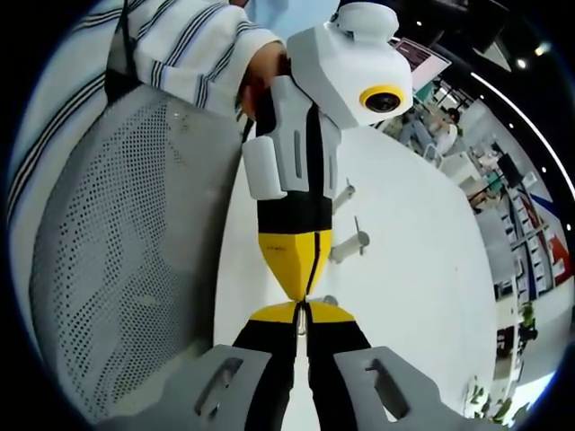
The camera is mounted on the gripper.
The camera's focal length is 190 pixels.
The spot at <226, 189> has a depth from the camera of 257 millimetres.
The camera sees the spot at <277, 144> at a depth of 90 millimetres.
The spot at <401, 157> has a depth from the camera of 533 millimetres.
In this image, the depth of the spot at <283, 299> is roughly 207 millimetres.
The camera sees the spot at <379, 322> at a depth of 234 millimetres.
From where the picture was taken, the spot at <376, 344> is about 214 millimetres away.
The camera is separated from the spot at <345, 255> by 234 millimetres.
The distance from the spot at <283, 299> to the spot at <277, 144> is 176 millimetres.
